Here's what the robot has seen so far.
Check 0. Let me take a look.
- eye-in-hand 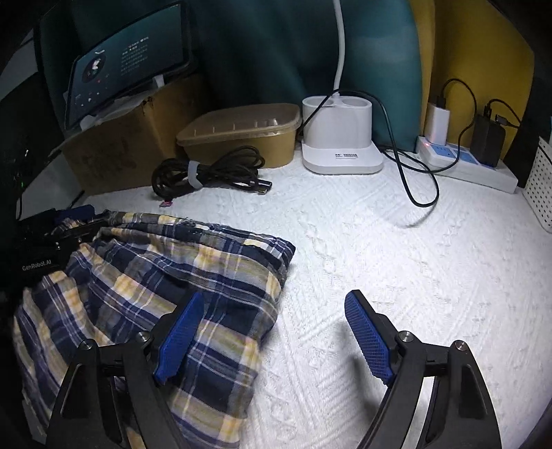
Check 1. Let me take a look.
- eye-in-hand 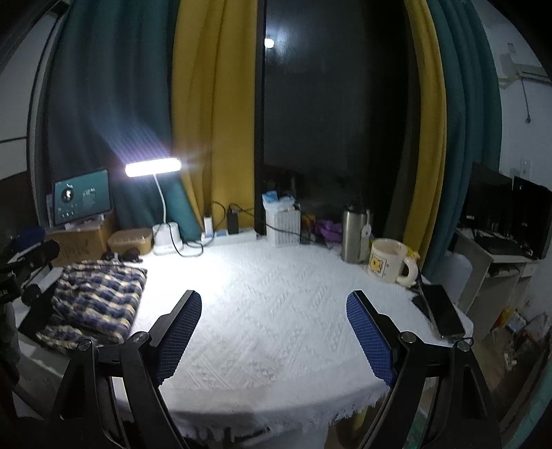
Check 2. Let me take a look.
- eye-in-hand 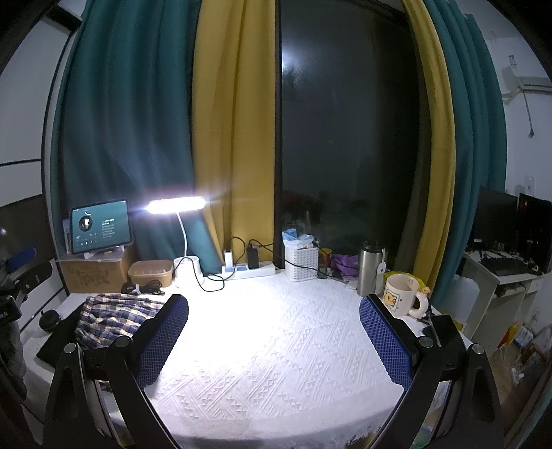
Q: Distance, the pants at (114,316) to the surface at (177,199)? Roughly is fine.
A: 0.34 m
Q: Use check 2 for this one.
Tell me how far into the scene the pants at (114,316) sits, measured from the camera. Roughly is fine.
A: 0.38 m
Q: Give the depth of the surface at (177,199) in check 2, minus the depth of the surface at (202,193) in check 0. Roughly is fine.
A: 0.27 m
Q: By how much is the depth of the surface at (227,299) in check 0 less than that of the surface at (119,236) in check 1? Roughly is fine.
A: 0.48 m
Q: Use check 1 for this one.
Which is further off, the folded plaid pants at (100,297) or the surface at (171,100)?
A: the surface at (171,100)
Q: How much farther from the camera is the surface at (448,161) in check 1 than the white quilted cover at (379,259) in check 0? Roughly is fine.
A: 0.46 m
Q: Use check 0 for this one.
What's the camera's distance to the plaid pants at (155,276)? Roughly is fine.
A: 0.12 m
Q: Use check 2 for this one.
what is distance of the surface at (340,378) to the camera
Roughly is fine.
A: 0.34 m
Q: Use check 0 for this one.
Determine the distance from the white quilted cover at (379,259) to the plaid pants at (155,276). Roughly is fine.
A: 0.16 m
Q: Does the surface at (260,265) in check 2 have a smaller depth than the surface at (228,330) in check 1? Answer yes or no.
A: no
